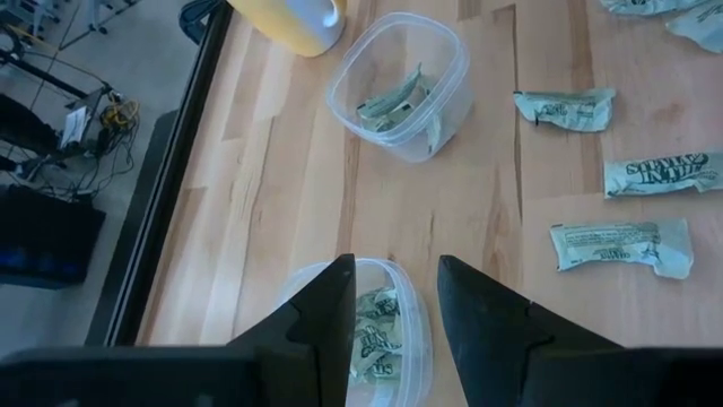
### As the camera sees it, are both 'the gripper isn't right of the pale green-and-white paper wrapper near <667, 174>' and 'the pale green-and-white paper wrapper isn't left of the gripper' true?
yes

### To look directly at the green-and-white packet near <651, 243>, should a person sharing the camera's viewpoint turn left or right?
right

